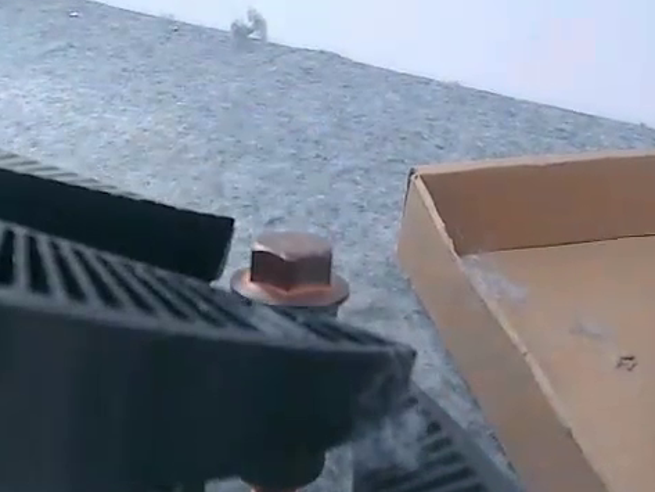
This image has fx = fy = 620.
The distance from the camera to the surface at (x=33, y=100) is 14.4 inches.
Measured point to point, the surface at (x=159, y=218) and the surface at (x=594, y=487) are 4.2 inches apart.
Looking through the camera, the surface at (x=532, y=380) is about 6.1 inches away.
The vector from the surface at (x=654, y=69) to the surface at (x=532, y=380) has a length of 10.7 inches.
The direct distance between the surface at (x=238, y=56) and the surface at (x=33, y=100) works out to 5.7 inches.
